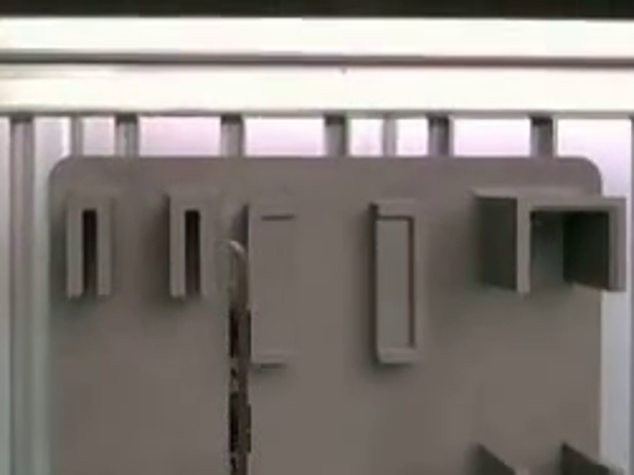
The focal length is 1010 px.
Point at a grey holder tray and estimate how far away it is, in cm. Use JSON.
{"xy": [424, 346], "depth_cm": 37.5}
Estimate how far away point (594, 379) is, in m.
0.377
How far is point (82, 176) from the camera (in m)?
0.373
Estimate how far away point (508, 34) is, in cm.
38.2
